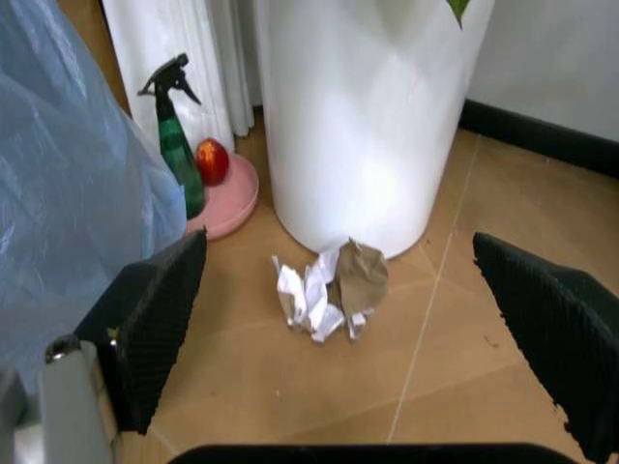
nearer the camera, the point at (516, 178) or the point at (212, 320) ... point at (212, 320)
d(the point at (516, 178), the point at (408, 349)) (centimeters) ... 47.3
nearer item, the point at (23, 157) vs the point at (408, 349) ... point at (23, 157)
the point at (35, 179) depth estimate (centimeters) ... 16.4
